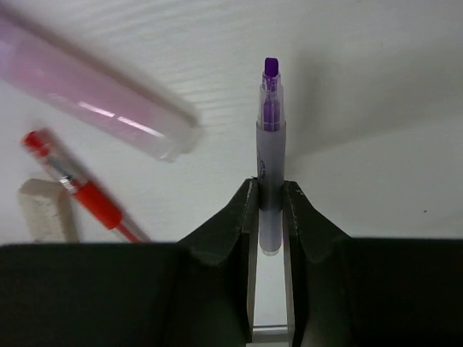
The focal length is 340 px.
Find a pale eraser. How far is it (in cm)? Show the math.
Position in the image: (44, 201)
Edge pixels: (24, 216), (70, 206)
Size in pixels = √((70 − 24)² + (216 − 206)²) = 47 px
Physical size ≈ 2.4 cm
Depth = focal length × physical size ÷ size in pixels = 340 × 2.4 ÷ 47 = 17.4 cm
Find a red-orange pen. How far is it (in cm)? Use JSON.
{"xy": [40, 146], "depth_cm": 15.9}
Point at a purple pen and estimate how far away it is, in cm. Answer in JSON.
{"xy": [270, 124], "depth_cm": 11.6}
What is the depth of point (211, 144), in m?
0.159
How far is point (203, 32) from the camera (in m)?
0.129
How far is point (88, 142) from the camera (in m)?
0.162
